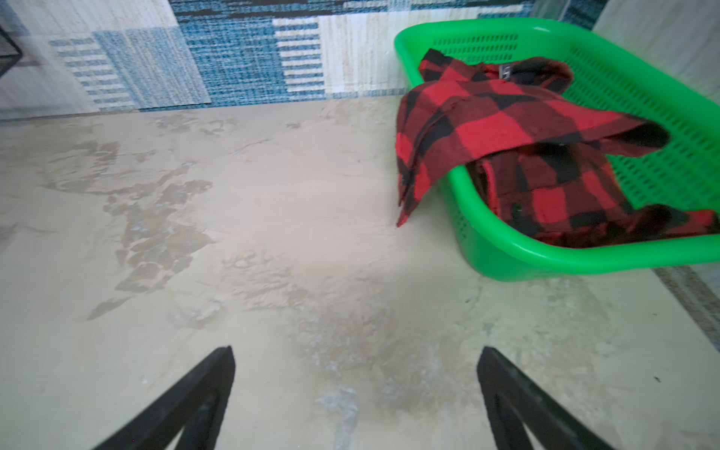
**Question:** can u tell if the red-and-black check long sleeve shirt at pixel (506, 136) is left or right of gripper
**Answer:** right

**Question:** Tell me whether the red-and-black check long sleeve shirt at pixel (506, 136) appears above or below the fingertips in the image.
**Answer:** above

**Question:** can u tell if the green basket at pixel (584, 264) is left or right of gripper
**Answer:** right

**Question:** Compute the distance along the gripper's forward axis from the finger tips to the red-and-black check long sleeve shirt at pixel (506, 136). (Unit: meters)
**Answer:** approx. 0.121 meters

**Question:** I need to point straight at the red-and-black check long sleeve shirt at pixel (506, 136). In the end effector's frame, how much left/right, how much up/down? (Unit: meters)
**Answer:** 0.108 meters right, 0.058 meters up

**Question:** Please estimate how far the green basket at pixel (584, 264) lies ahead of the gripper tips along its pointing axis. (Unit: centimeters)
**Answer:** approx. 5.7 centimeters

